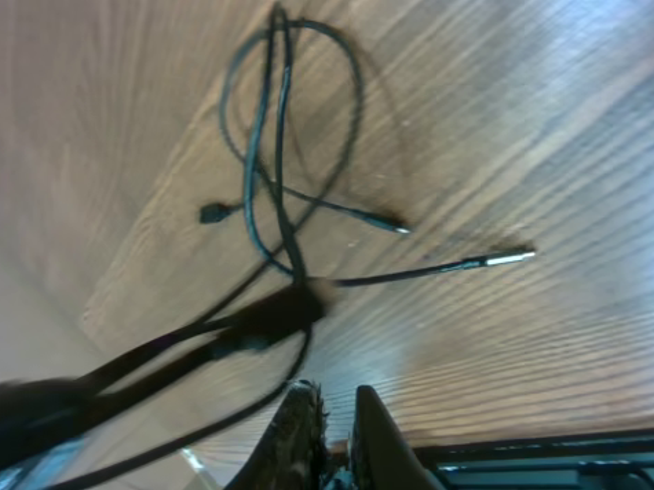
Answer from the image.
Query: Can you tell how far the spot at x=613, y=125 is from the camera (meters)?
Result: 0.206
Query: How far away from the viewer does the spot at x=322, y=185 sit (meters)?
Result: 0.331
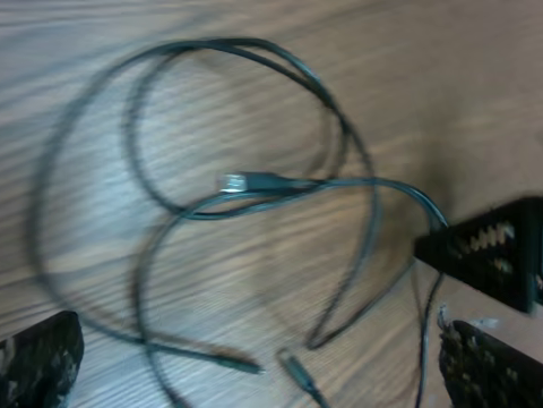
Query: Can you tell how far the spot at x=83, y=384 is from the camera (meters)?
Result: 0.210
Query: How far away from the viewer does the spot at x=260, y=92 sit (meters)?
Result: 0.258
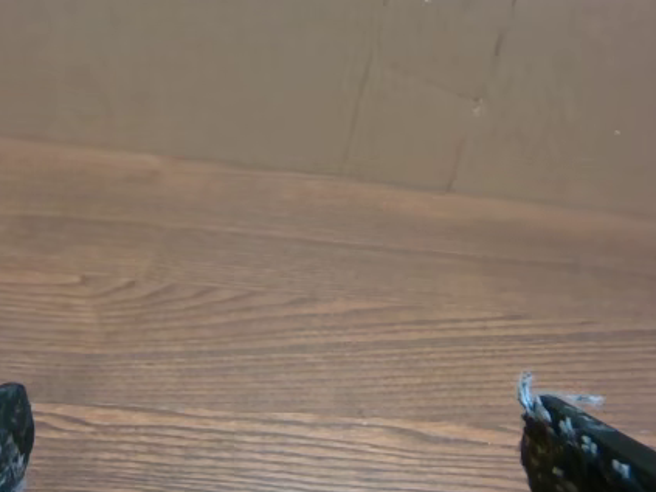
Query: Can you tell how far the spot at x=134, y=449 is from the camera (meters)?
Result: 0.262
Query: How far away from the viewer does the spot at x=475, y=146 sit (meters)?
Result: 0.650
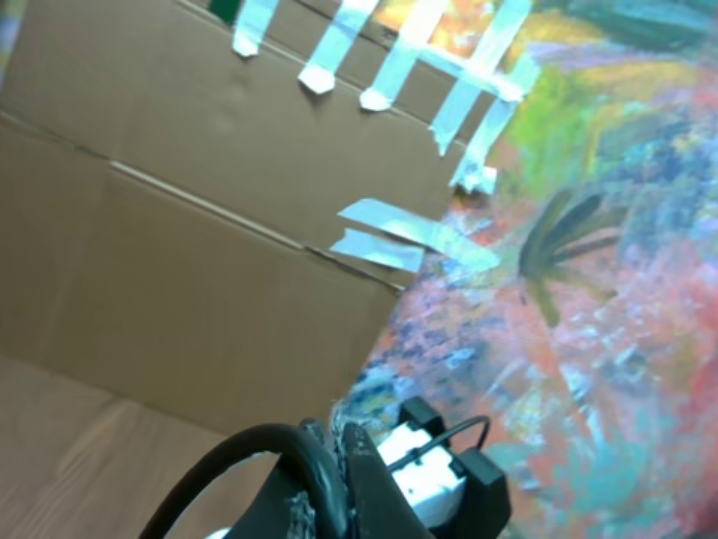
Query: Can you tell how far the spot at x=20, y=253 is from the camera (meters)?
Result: 0.878
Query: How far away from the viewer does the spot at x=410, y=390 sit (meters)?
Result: 1.041
